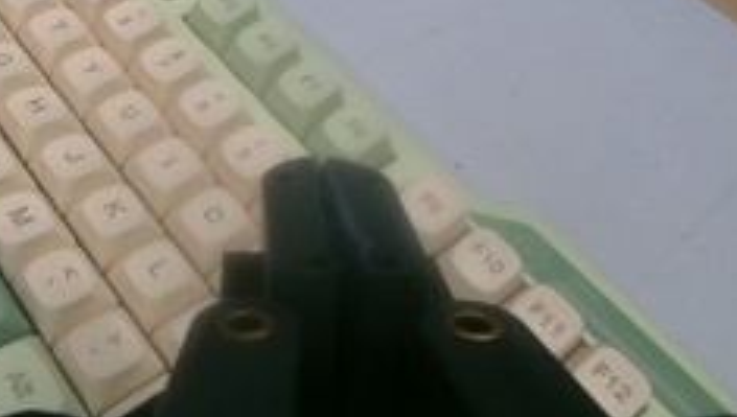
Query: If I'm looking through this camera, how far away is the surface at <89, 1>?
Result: 18.7 cm
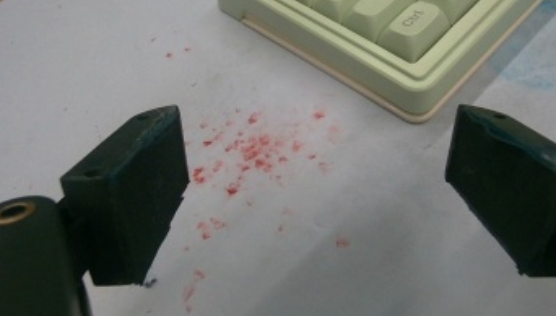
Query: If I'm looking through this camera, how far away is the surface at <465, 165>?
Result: 9.1 cm
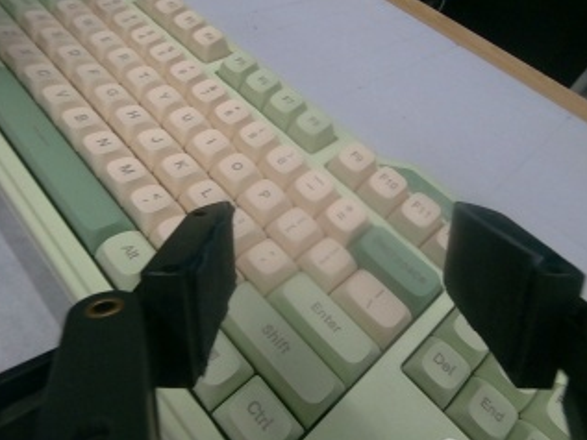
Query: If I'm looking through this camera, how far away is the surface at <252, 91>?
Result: 20.5 cm
